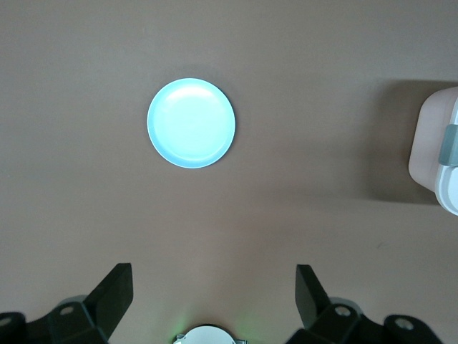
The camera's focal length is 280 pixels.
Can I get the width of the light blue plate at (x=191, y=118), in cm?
Around 18.5 cm, I'd say.
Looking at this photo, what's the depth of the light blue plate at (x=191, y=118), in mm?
The light blue plate at (x=191, y=118) sits about 585 mm away.
